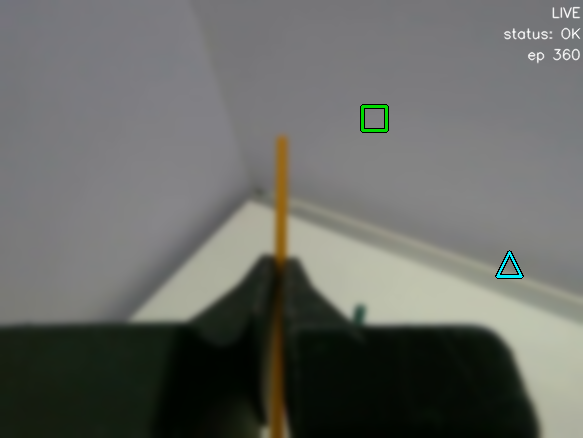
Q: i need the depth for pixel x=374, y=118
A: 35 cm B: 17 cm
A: A: 35 cm
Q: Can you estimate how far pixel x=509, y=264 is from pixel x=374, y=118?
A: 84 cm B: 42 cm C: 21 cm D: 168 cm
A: C: 21 cm
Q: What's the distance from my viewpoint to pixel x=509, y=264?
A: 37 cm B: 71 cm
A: A: 37 cm
